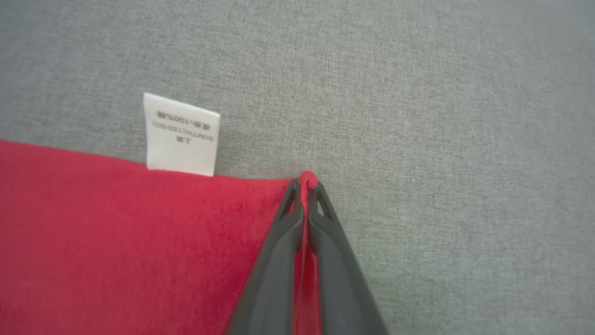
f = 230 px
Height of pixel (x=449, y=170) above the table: 0.0 in
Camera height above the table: 4.2 in
